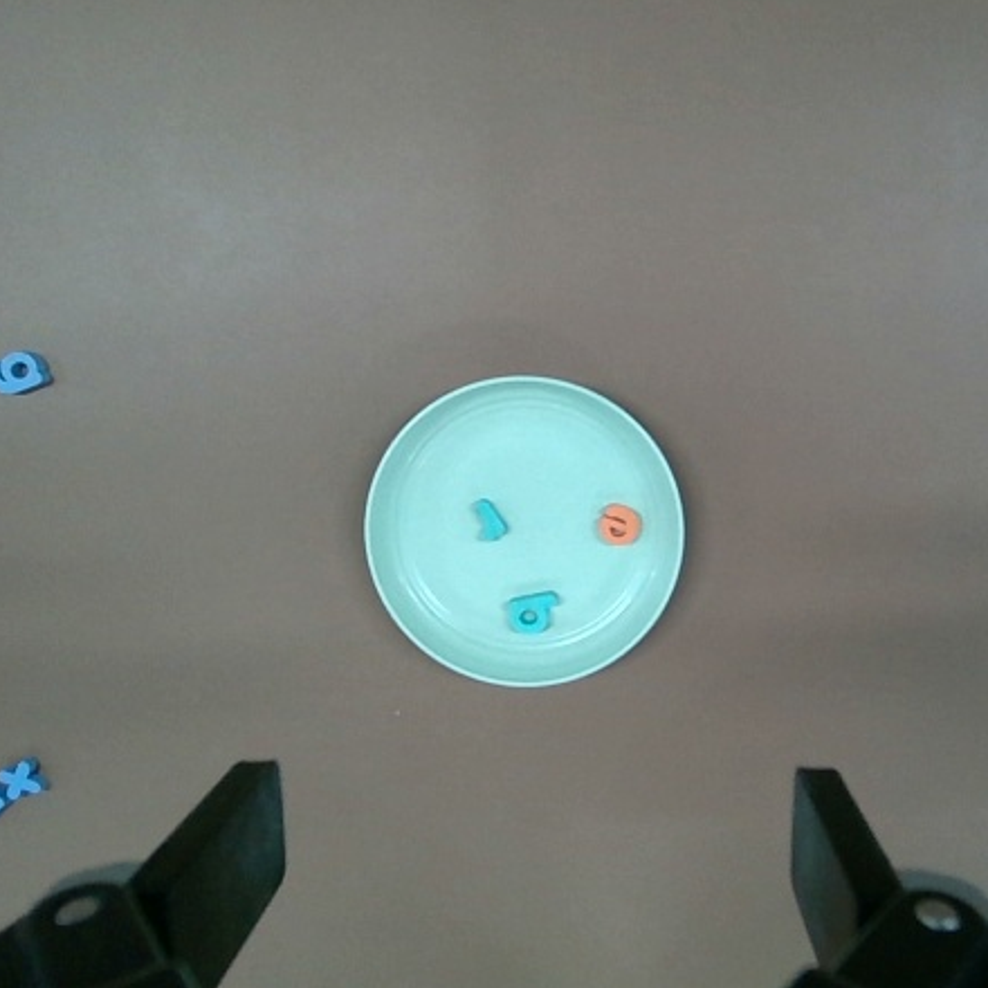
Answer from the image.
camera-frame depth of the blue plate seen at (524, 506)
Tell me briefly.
Around 56.0 centimeters.
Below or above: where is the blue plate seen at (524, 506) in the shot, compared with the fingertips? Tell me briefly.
In the shot, the blue plate seen at (524, 506) is above the fingertips.
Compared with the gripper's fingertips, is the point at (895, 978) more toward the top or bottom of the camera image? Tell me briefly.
The point at (895, 978) is closer to the bottom edge than the gripper's fingertips.
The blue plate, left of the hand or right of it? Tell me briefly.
left
